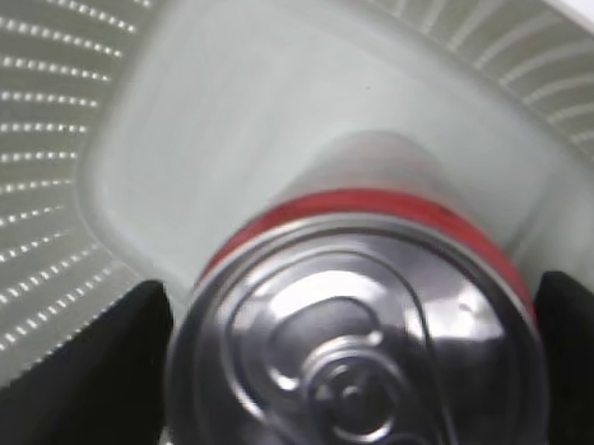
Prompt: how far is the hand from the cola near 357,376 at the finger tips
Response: 1.2 in

